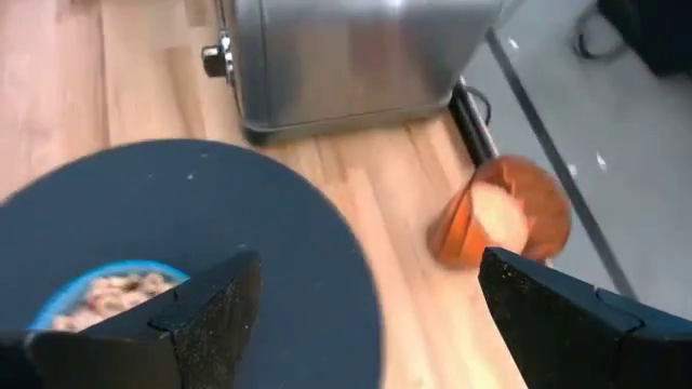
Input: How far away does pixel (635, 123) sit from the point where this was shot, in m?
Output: 1.670
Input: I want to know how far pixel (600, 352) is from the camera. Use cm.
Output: 6.5
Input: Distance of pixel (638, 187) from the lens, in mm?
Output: 1535
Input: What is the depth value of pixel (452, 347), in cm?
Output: 33.8
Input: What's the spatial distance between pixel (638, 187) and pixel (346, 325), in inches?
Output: 70.5
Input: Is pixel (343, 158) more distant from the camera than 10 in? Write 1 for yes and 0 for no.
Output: 1
